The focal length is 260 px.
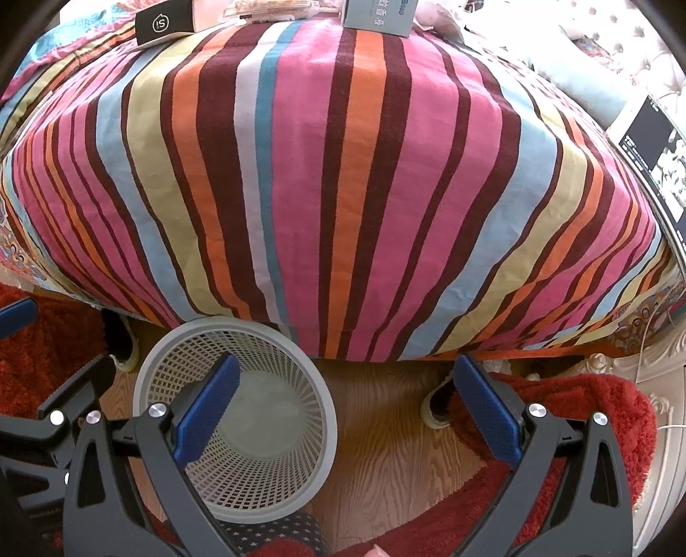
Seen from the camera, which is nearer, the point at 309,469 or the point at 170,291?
the point at 170,291

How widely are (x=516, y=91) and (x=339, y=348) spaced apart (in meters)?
0.32

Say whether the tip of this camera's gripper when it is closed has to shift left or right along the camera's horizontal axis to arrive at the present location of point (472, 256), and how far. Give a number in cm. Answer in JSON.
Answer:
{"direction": "right", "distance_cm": 8.5}

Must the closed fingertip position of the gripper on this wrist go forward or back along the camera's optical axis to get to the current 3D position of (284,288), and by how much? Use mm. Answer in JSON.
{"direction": "forward", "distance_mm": 71}

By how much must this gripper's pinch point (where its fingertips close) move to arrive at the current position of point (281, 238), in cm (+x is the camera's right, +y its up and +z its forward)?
(-4.4, 6.4, 3.3)

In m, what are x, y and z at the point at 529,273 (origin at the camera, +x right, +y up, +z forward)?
(0.148, 0.006, 0.179)

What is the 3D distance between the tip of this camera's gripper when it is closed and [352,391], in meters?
0.38

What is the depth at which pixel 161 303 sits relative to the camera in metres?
0.24

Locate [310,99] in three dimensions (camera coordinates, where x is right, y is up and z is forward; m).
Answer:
(-0.018, 0.084, 0.099)

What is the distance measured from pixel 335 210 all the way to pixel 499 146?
0.326ft

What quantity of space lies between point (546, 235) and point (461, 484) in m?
0.53

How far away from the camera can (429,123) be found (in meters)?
0.10

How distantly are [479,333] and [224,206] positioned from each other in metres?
0.26

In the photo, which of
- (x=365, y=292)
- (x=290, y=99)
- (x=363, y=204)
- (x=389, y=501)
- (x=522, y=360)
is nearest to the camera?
(x=290, y=99)

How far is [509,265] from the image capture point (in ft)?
0.57

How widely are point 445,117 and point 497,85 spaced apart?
6.6 centimetres

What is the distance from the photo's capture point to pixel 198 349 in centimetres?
29.6

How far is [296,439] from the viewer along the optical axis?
40.5 cm

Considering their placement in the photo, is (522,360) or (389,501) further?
(522,360)

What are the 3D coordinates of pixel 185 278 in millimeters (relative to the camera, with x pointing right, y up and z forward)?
(-143, 2, 198)

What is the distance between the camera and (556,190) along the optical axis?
0.389 ft

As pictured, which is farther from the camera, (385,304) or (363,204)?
(385,304)

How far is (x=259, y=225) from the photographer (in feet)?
0.51

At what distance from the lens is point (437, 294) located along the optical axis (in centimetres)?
20.5

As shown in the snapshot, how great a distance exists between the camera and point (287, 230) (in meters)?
0.16

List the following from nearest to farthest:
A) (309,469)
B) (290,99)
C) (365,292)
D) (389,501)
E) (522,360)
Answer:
(290,99)
(365,292)
(309,469)
(389,501)
(522,360)

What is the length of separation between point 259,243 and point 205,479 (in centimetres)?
31.2
